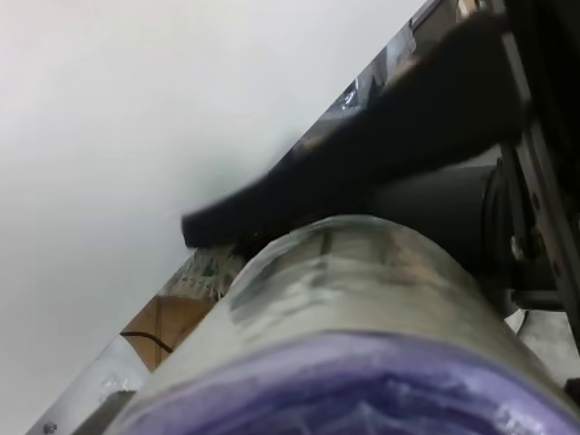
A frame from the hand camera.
Q: distance from camera to point (56,307)? A rough figure will do. Answer in a sentence.
A: The estimated depth of point (56,307) from the camera is 15 in.
Q: Find the distance between point (432,161) and the camera. A rough figure will do. Tell me briefly.
A: In camera coordinates, point (432,161) has a depth of 5 in.
Q: distance camera point (147,298)
A rough figure will do. Tell me briefly.
A: The camera depth at point (147,298) is 17 in.
Q: Work out how far point (61,191) is from the camera's viewpoint. A rough figure will do. Tell me briefly.
A: Point (61,191) sits 16 in from the camera.
Q: I'm trying to figure out if point (255,397) or point (1,85) is closer to the camera. Which? Answer in a sentence.
A: Comparing how far point (255,397) and point (1,85) are from the camera, the nearer is point (255,397).
Q: How far into the scene is point (543,431), counting from the camera? A rough figure will do. Tell me briefly.
A: Point (543,431) sits 3 in from the camera.
Q: distance from point (1,85) to point (61,191)? A rough figure will do. Tell me briefly.
A: distance from point (1,85) to point (61,191) is roughly 2 in
